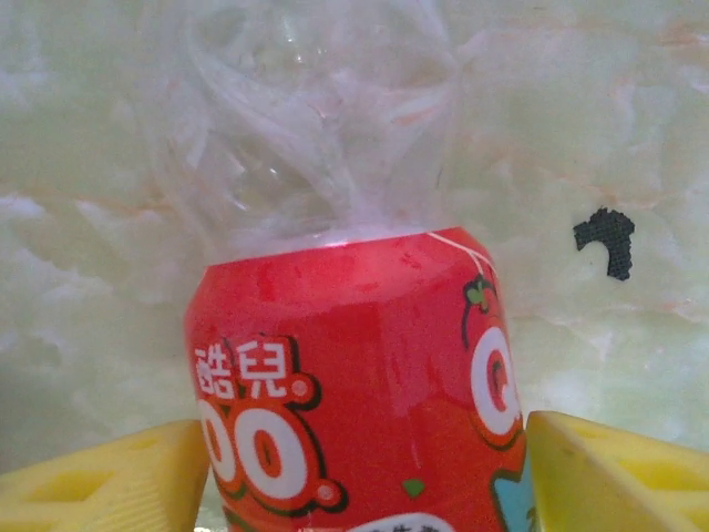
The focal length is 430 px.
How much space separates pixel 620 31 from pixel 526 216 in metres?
0.056

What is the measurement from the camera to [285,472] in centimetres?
6.4

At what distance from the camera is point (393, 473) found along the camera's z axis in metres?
0.062

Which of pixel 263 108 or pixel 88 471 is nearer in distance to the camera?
pixel 88 471

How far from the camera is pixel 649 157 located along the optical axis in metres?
0.121

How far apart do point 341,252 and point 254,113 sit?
2.39 inches

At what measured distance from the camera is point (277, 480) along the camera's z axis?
0.211 feet

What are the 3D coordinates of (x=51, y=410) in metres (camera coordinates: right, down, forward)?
(-0.083, 0.039, 0.116)

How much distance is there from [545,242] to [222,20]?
4.12 inches

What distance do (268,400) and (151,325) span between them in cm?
6.7

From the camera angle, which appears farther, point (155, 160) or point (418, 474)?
point (155, 160)

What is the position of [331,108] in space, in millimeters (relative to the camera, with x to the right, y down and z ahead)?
(-7, -41, 112)

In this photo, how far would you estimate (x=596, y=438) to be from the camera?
7.6cm

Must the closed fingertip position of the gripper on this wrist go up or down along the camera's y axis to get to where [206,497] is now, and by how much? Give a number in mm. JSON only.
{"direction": "down", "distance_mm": 29}

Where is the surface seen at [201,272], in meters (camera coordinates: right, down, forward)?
(-0.042, 0.001, 0.115)

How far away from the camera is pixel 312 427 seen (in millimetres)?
62

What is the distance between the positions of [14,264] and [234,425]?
87mm

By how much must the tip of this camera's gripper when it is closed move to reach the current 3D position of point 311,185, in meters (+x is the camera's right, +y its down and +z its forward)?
(-0.013, -0.057, 0.016)

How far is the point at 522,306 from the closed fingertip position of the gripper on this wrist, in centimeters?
5.9

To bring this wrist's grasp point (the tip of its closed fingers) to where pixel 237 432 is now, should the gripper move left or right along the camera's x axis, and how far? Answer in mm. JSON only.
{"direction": "left", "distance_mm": 20}

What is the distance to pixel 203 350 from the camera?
2.74 inches

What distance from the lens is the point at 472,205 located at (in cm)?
11.9

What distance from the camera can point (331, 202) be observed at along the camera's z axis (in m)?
0.109

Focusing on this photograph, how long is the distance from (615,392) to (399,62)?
11.3 centimetres

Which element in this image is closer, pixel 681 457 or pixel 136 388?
pixel 681 457
